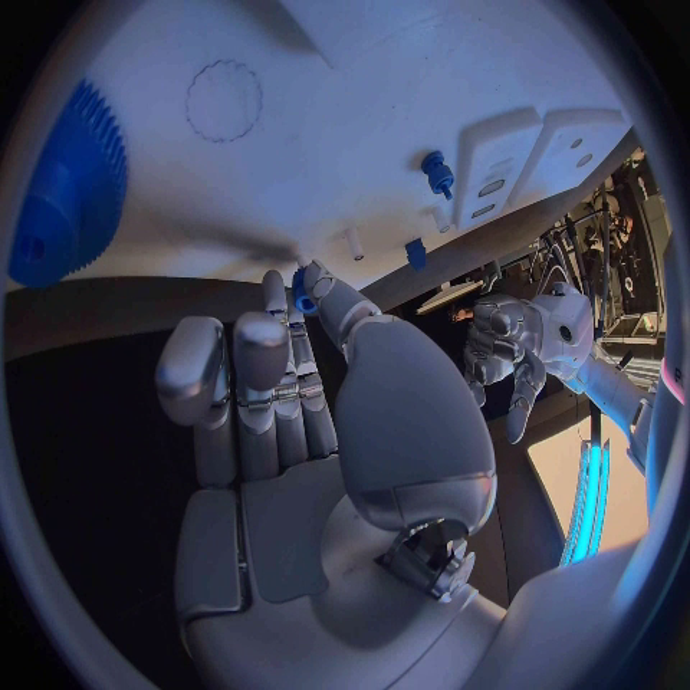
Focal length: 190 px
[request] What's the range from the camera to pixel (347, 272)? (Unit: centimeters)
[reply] Approximately 20.2 cm.
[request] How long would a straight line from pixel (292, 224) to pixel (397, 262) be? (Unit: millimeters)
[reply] Approximately 161 mm.
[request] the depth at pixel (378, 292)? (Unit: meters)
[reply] Approximately 0.357 m.
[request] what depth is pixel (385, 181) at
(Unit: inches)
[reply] Approximately 3.6 in.
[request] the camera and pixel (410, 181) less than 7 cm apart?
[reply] No.
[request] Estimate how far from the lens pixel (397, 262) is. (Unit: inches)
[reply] Approximately 8.9 in.
